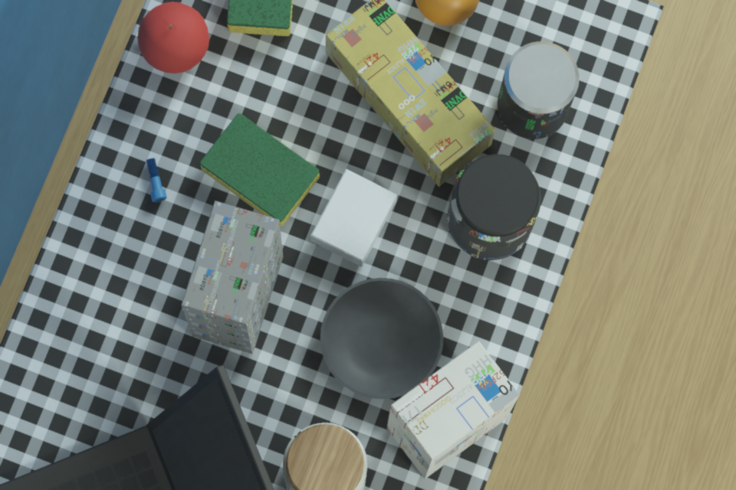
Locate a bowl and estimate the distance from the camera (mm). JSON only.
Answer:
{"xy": [381, 338], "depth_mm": 2343}

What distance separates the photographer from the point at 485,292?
2.358 meters

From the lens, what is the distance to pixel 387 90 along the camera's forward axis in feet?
7.655

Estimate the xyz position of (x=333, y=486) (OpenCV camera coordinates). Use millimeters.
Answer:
(-33, 226, 2175)

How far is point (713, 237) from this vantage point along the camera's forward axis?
3.067m

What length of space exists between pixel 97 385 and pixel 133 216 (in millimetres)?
177

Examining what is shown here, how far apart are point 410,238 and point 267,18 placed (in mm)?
269

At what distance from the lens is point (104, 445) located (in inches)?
90.85

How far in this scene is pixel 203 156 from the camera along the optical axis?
238.3cm

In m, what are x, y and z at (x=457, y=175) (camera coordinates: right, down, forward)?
(0.092, -0.071, 2.383)

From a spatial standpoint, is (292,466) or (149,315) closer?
(292,466)

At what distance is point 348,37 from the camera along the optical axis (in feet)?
7.691

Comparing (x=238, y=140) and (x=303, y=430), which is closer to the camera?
(x=303, y=430)

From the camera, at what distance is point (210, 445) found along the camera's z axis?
220.3 cm

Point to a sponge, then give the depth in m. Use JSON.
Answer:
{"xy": [259, 169], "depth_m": 2.352}

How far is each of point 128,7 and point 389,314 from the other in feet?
3.052

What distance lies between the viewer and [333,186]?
2.378 m

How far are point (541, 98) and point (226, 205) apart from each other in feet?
1.103
